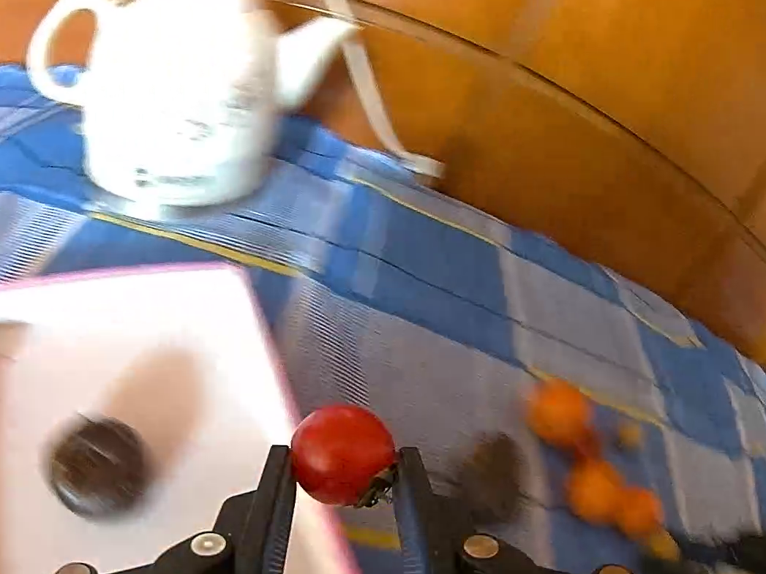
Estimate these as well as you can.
Query: Can I get the width of the red tomato at (343, 447)?
Result: Just about 3 cm.
Query: ok so the red tomato at (343, 447) and the white electric kettle, which one is further away from the camera in this shot
Result: Looks like the white electric kettle.
